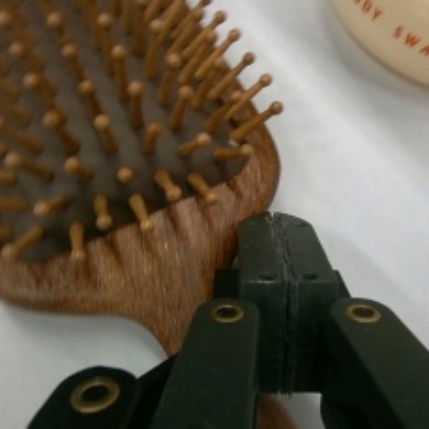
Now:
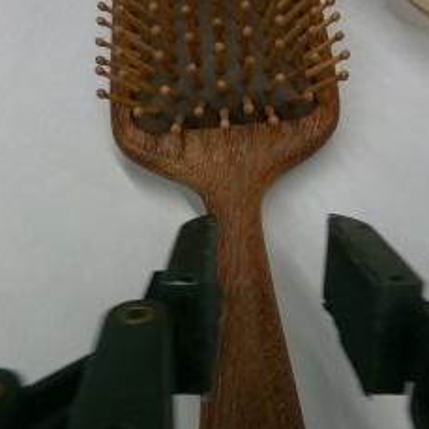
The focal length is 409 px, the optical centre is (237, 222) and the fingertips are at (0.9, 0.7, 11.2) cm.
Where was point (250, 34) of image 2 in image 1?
[139, 91]
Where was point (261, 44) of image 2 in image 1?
[154, 96]
